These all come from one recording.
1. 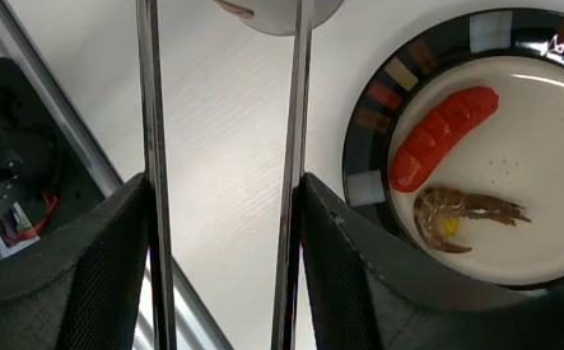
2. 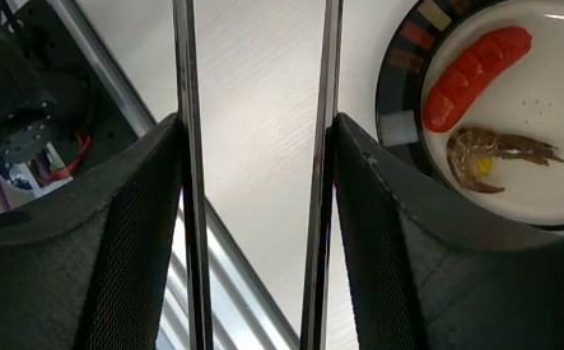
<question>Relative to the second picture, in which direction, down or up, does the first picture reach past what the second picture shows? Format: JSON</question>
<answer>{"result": "up"}</answer>
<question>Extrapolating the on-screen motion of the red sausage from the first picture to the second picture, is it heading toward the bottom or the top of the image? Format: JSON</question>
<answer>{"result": "the top"}</answer>
